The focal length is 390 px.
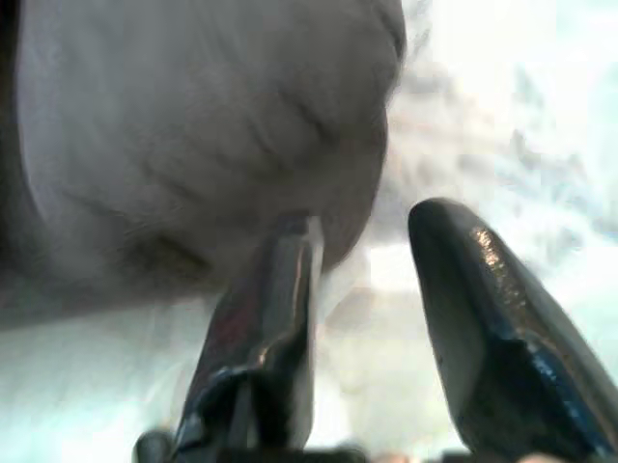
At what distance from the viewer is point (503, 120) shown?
0.782 metres

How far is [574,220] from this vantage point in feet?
2.274

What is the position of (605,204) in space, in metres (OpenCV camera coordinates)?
(0.538, -0.036, 0.697)

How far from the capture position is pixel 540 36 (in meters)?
0.841

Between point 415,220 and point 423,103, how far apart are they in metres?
0.791

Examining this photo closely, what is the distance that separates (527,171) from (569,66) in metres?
0.278

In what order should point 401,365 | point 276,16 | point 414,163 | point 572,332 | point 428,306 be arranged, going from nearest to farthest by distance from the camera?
point 572,332 < point 428,306 < point 276,16 < point 401,365 < point 414,163

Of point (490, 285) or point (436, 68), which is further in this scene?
point (436, 68)

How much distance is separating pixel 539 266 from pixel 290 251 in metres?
0.727

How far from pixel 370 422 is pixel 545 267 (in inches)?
15.73

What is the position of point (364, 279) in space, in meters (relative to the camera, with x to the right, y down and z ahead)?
(0.100, 0.097, 0.697)

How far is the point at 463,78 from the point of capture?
2.697ft

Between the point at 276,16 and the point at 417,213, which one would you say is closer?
the point at 417,213

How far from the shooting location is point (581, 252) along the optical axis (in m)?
0.672

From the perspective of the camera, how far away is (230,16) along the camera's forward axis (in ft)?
0.589

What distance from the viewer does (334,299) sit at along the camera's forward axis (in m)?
0.691

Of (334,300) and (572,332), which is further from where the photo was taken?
(334,300)

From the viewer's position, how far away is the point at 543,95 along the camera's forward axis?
795 mm

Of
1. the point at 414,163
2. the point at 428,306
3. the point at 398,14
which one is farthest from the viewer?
the point at 414,163

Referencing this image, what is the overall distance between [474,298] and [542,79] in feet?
3.055

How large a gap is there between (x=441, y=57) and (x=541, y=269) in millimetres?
490

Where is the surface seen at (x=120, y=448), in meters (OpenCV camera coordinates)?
(-0.319, 0.378, 0.650)

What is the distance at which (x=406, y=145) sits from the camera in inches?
30.78
